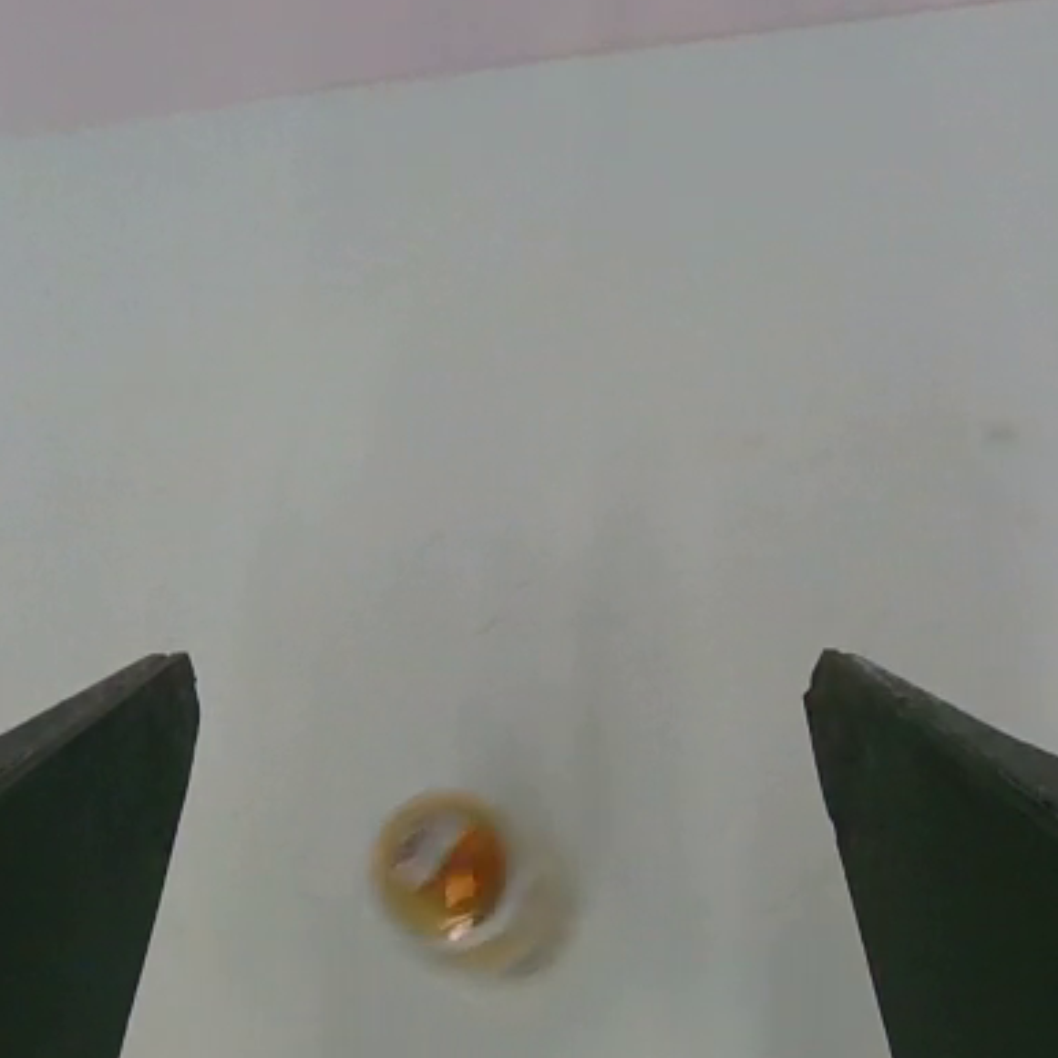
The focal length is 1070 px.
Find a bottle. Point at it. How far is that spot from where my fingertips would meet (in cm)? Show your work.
Where the fingertips would meet: pixel (498, 675), depth ≈ 14.9 cm
Bottle: pixel (474, 887), depth ≈ 26.9 cm
Ahead = object depth - fingertip depth = 26.9 - 14.9 = 12.0 cm
Right of the fingertips ≈ -0.7 cm
Down from the fingertips ≈ 6.7 cm
Straight-line distance = sqrt(ahead^2 + right^2 + down^2) = sqrt(12.0^2 + (-0.7)^2 + 6.7^2) = 13.8 cm
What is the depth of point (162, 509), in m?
0.453
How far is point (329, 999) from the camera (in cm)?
35.6
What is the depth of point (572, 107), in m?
0.508
